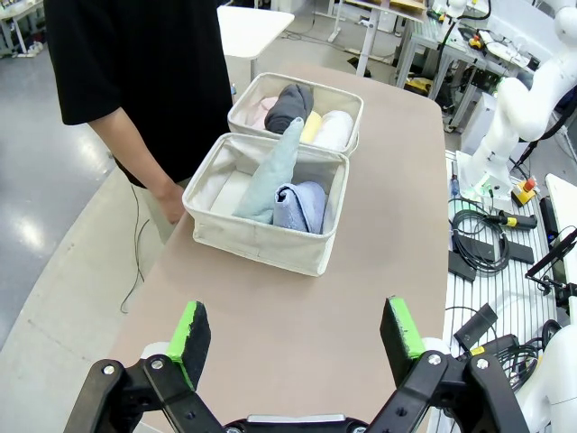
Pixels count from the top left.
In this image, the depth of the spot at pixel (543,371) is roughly 41.2 centimetres.
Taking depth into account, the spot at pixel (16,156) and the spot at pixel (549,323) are 327.8 centimetres apart.
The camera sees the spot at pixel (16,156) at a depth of 192.4 centimetres.
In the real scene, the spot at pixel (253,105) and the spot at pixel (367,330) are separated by 60.7 centimetres, point to point.
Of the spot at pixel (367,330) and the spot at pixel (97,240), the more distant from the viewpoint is the spot at pixel (97,240).
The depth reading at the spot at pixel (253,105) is 81.7 centimetres.
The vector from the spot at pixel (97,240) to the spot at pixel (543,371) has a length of 192.6 centimetres.
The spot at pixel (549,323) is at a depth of 71.1 centimetres.
